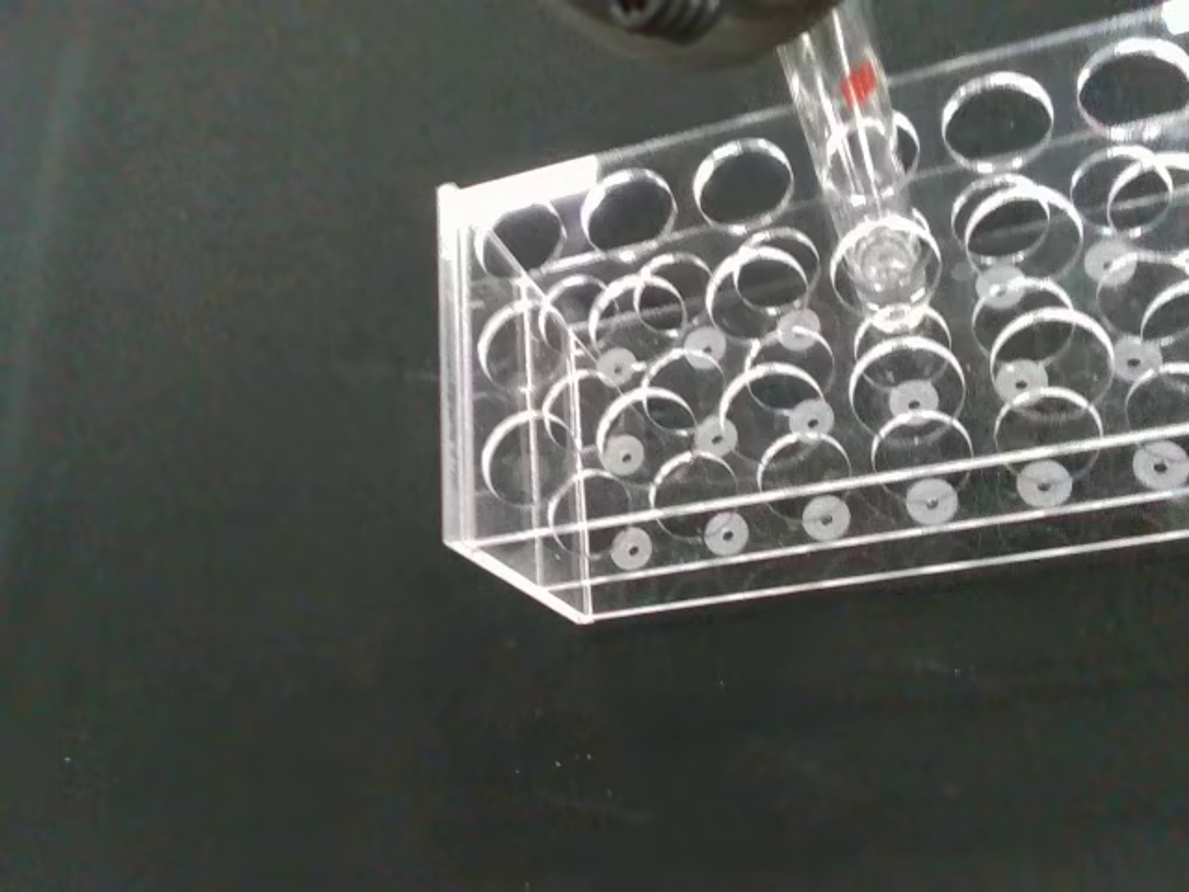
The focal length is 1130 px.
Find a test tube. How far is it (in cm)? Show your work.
Position in the image: (844, 147)
Endpoints: (820, 181), (898, 159)
Size in pixels = √((898 - 820)² + (181 - 159)²) = 81 px
True size ≈ 1.4 cm
Depth = focal length · true size / size in pixels = 1130 · 1.4 / 81 = 19.5 cm
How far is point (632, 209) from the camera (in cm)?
31.2
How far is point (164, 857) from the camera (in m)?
0.29
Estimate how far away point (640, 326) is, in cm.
28.6
